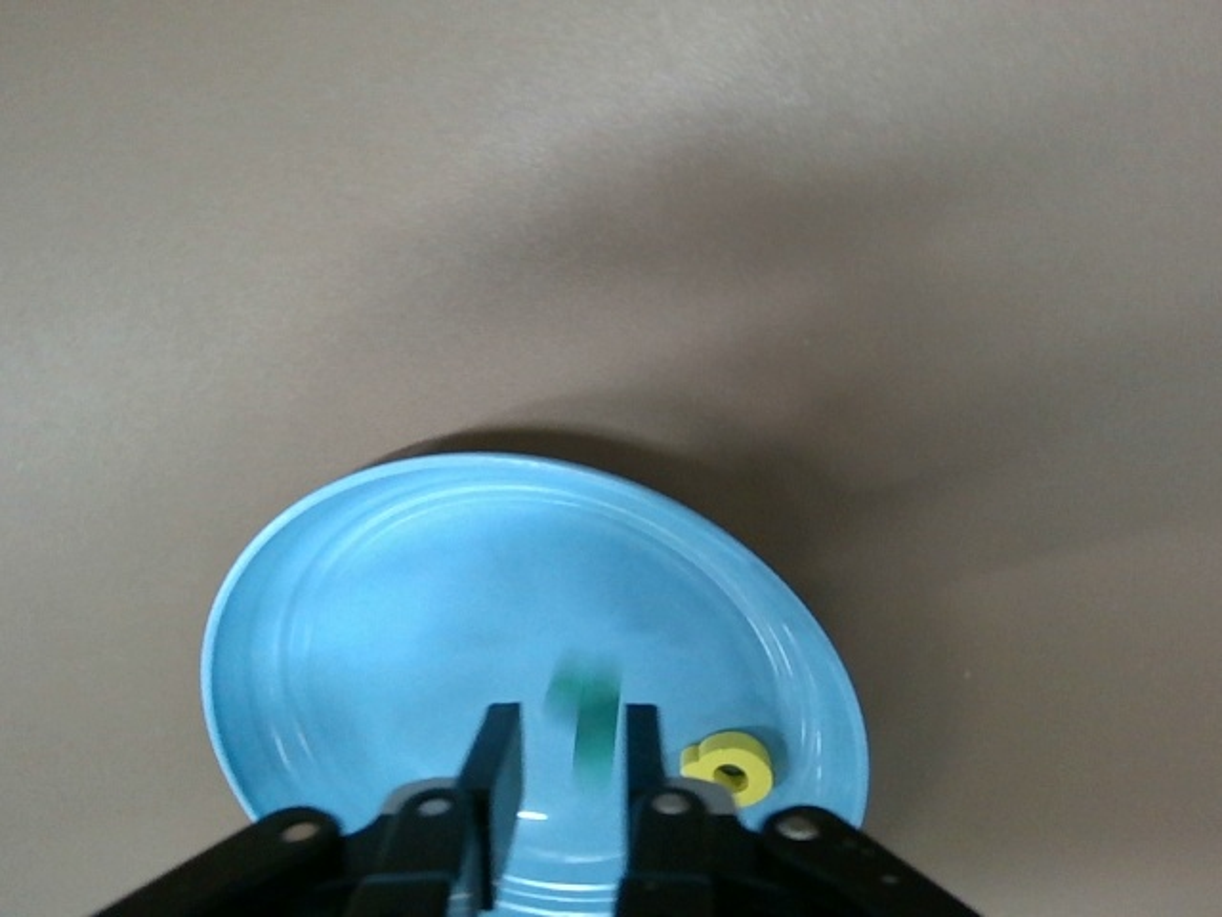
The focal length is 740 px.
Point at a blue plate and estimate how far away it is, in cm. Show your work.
Position in the image: (426, 591)
Opposite edges: (203, 683), (850, 683)
Apparent span = 850 - 203 = 647 px
Real span ~ 18.8 cm
Depth = focal length * real span / apparent span = 740 * 18.8 / 647 = 21.5 cm
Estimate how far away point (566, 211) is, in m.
0.18
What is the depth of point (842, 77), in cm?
16.0
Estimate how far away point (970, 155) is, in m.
0.16
